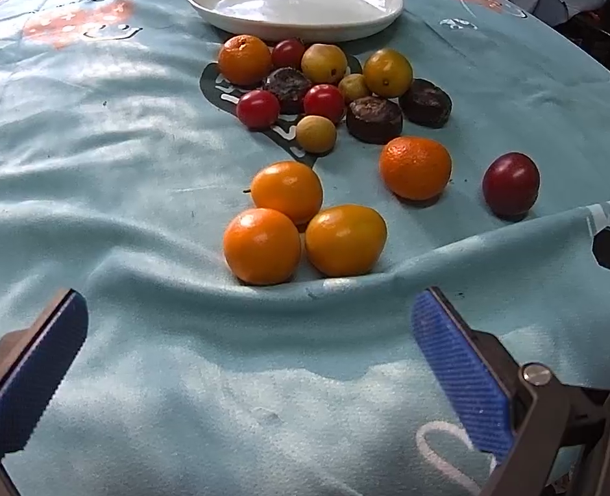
I want to know how far the point at (416, 131) is from the camera. Measure in metres.
The depth at the point at (416, 131) is 0.292m.

I want to know how far the point at (170, 282) is from the camera. Measure in metres.
The depth at the point at (170, 282) is 0.183m.

I want to know how far the point at (61, 95) is from the camera. Measure in metres.
The depth at the point at (61, 95) is 0.292m.

I want to know how far the point at (169, 298) is from the camera. Measure in metres.
The depth at the point at (169, 298) is 0.182m.

I want to know how far the point at (481, 211) is from the camera. Measure in metres.
The depth at the point at (481, 211) is 0.242m.

I want to know how far the point at (241, 189) is from the camera. Measure in metres.
The depth at the point at (241, 189) is 0.242m.

Does the point at (542, 145) lie beyond 0.1m of the camera? Write 1 for yes and 0 for no.
1

